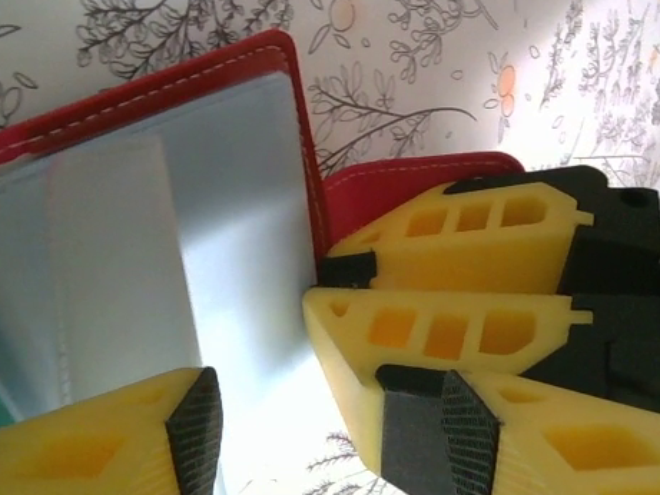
The gap between the jaw tips and the wallet is about 4.3 centimetres.
